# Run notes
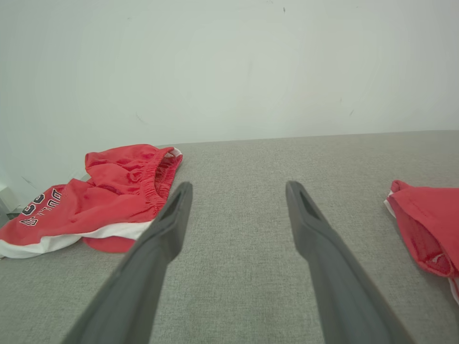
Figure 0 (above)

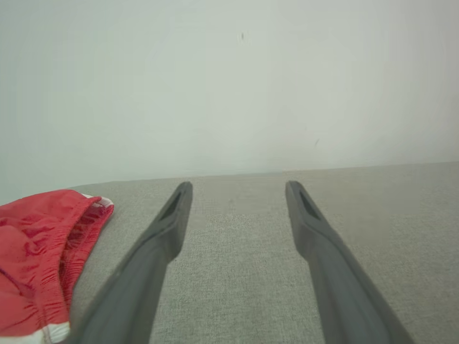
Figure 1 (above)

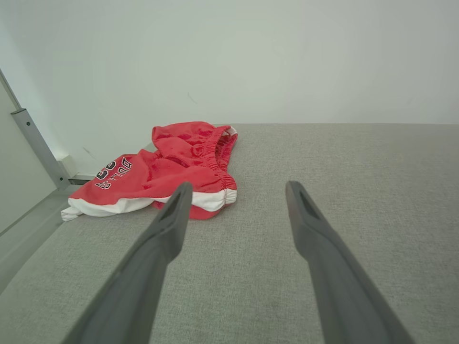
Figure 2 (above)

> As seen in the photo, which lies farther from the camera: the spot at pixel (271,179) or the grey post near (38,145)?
The grey post near (38,145)
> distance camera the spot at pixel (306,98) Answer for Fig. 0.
61.0cm
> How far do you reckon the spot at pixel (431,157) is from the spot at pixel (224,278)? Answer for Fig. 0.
36.5cm
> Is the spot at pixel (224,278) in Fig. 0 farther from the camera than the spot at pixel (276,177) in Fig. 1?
No
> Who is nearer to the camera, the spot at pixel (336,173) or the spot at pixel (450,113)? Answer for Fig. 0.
The spot at pixel (336,173)
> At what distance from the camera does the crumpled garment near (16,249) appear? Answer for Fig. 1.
22.5cm
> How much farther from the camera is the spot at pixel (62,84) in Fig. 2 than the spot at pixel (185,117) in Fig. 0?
11.3cm
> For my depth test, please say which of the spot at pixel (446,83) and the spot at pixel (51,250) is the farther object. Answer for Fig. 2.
The spot at pixel (446,83)
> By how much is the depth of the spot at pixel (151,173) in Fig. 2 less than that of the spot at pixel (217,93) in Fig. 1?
21.4cm
